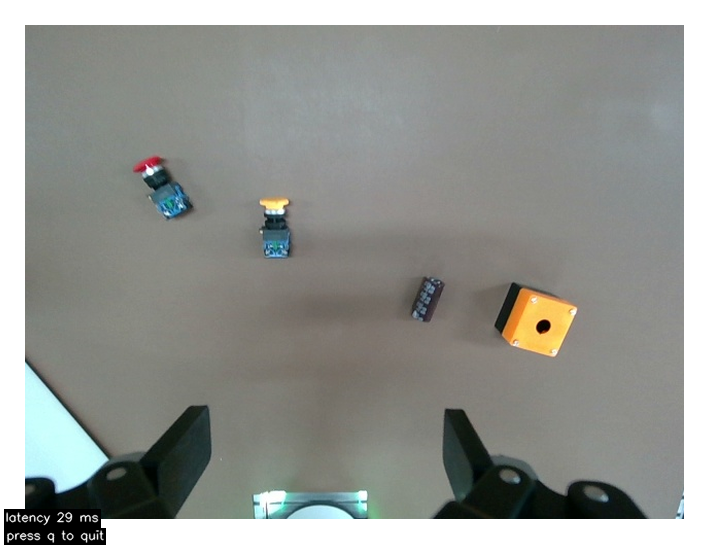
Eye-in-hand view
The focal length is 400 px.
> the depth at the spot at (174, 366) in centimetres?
61.8 cm
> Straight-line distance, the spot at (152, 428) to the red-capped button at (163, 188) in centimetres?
39.6 cm
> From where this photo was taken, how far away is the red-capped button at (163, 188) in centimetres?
52.0 cm
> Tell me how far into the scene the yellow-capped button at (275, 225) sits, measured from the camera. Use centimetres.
54.5 cm
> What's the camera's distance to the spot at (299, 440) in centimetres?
66.0 cm
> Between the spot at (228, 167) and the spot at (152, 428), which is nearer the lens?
the spot at (228, 167)
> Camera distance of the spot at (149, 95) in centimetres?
51.6 cm
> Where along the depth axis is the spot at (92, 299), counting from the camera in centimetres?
58.5 cm
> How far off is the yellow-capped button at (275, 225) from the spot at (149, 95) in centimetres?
23.3 cm
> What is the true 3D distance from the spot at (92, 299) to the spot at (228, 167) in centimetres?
28.7 cm
